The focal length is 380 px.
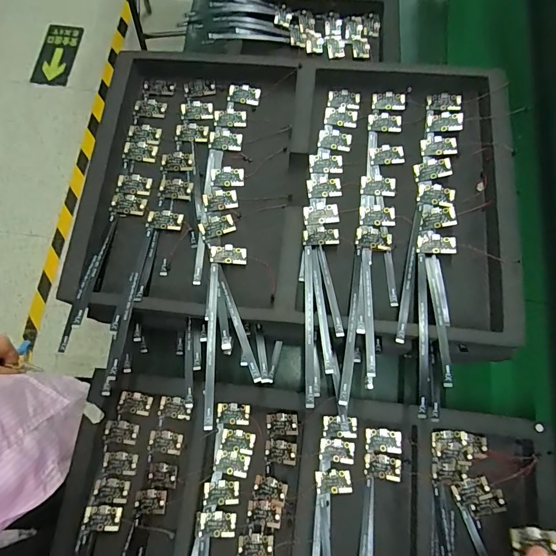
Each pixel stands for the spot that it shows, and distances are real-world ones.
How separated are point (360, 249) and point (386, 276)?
0.124ft

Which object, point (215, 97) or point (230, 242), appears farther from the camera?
point (215, 97)

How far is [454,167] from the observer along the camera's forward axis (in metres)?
0.407

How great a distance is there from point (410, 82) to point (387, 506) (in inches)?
18.51

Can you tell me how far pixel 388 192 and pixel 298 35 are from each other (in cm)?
29.2

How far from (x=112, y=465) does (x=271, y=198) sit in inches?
13.34

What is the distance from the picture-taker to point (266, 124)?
44.2 cm

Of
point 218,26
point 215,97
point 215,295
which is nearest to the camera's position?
point 215,295

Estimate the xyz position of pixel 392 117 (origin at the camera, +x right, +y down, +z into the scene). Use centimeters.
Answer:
(13.2, -18.5, 43.8)

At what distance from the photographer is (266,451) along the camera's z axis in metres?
0.411

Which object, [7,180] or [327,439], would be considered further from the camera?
[7,180]

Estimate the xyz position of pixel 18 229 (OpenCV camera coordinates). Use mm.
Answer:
(-890, -165, 1305)

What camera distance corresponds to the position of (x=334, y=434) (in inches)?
16.32

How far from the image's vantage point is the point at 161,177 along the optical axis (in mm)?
425

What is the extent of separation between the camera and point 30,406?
425 millimetres

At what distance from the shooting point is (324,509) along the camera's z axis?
39.0 cm

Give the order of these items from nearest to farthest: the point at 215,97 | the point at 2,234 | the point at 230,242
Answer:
the point at 230,242 < the point at 215,97 < the point at 2,234

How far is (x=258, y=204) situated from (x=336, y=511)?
33.2 cm

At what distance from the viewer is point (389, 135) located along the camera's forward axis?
0.433 metres

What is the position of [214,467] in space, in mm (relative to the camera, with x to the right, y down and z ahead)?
(-68, 202, 406)

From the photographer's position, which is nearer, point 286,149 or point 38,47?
point 286,149

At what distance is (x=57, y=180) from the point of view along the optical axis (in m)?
1.360

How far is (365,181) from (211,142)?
18.0cm
